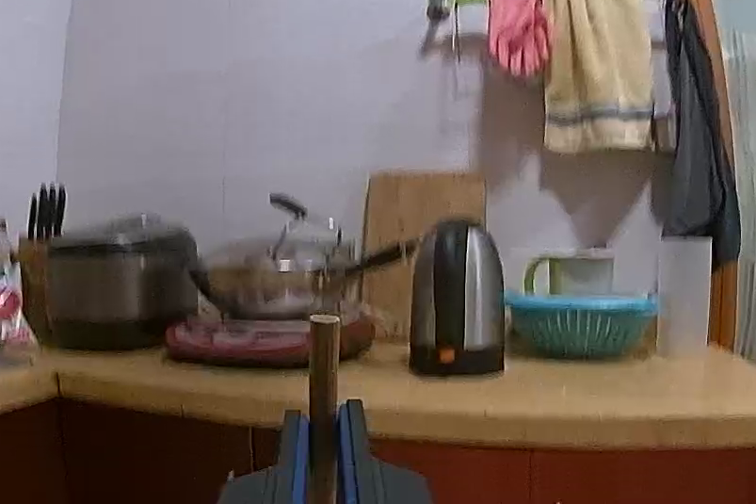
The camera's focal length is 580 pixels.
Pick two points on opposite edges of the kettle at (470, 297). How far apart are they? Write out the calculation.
True size: about 14.2 cm
Edge pixels: (411, 297), (505, 297)
Size in the image = 505 - 411 = 94 px
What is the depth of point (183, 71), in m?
1.41
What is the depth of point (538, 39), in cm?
101.9
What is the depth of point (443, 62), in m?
1.19
